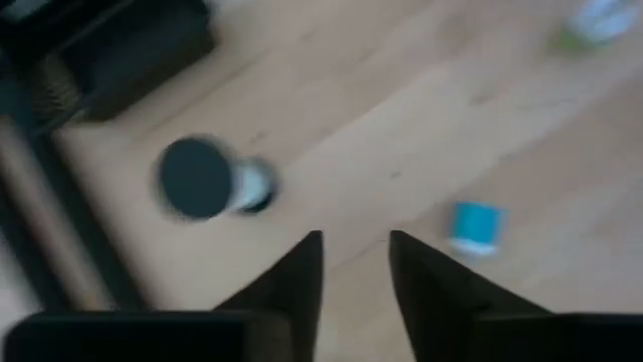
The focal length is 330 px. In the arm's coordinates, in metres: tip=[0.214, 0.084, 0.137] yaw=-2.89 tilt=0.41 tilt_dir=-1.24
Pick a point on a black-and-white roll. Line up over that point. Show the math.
Black-and-white roll: pixel (211, 181)
Going straight down, the gripper lands at: (345, 219)
Error right in the image: about -0.071 m
Error up in the image: about 0.024 m
Image right, in the arm's axes = (cos(yaw), sin(yaw)) = (cos(-2.89), sin(-2.89)) = (-0.969, -0.249)
Image up, in the arm's axes = (-sin(yaw), cos(yaw)) = (0.249, -0.969)
Move = error right * image right + error up * image up = -0.071 * (-0.969, -0.249) + 0.024 * (0.249, -0.969) = (0.075, -0.006) m
Goal = tip + move = (0.214, 0.084) + (0.075, -0.006) = (0.289, 0.078) m
Distance to move = sqrt(0.075^2 + (-0.006)^2) = 0.075 m
Lined up already (within 0.02 m)? 0.075 >= 0.02, so no
